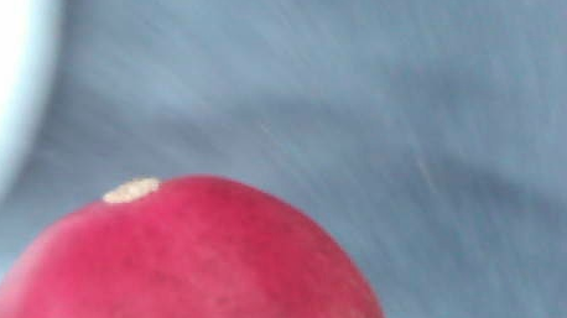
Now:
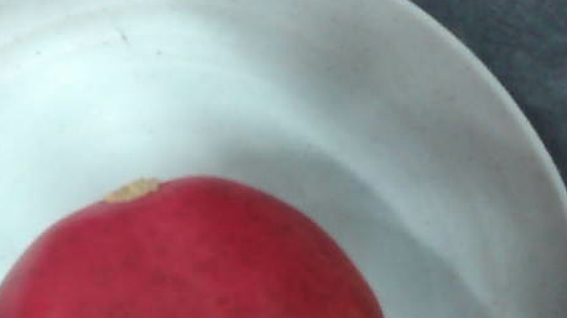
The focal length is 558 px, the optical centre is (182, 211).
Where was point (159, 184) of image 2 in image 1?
moved
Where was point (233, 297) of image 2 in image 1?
moved
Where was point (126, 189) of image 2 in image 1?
moved
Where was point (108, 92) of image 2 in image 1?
out of view
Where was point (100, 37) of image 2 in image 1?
out of view
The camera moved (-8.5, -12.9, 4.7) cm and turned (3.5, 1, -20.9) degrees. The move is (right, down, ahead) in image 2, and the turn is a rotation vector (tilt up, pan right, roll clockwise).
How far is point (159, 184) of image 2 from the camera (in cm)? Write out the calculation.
Same point in image 1: it moved, so can't triangulate
Estimated depth ≈ 10.3 cm
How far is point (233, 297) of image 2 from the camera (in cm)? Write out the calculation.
Same point in image 1: it moved, so can't triangulate
Estimated depth ≈ 8.2 cm
